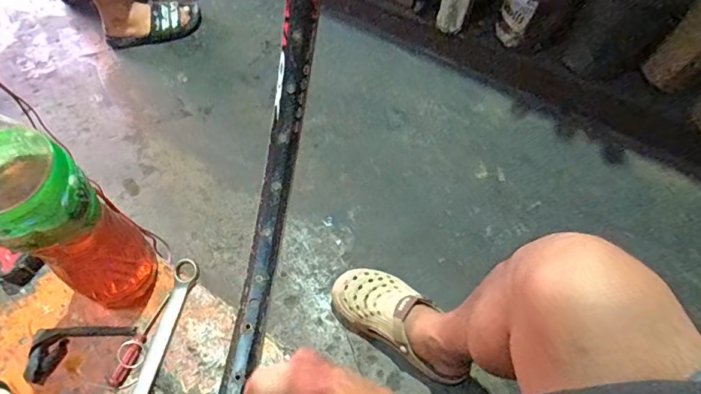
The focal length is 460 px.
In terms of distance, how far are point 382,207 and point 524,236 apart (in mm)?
311

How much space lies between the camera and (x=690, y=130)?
3.682 ft

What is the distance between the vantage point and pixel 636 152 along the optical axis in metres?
1.134

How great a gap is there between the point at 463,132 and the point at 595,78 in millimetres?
311

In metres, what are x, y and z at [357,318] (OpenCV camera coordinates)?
(0.010, 0.236, 0.875)

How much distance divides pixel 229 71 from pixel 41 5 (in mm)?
712

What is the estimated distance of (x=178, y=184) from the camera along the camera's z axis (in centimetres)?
106.5

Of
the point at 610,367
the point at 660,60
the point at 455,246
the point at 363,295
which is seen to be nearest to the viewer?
the point at 610,367

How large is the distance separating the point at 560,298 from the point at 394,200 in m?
0.672

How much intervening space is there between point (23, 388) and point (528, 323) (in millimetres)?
482

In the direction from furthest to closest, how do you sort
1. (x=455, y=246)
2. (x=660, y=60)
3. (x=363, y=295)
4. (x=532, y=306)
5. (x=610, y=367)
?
(x=660, y=60) > (x=455, y=246) > (x=363, y=295) > (x=532, y=306) > (x=610, y=367)

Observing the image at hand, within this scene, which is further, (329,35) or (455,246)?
(329,35)

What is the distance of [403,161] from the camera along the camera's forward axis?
1.120m

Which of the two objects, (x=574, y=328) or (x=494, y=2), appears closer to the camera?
(x=574, y=328)

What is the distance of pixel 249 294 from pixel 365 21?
1069mm

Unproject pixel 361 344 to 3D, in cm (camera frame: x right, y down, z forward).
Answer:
(1.8, 29.4, 89.8)

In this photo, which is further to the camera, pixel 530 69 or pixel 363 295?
pixel 530 69

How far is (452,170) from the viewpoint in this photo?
3.635ft

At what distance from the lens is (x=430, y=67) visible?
4.082 ft

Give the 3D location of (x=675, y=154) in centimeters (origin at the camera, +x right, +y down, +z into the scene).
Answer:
(77.9, -9.9, 121.0)

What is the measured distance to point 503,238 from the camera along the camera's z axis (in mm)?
1041

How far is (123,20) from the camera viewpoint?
4.053 feet

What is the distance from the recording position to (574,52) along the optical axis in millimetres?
1129
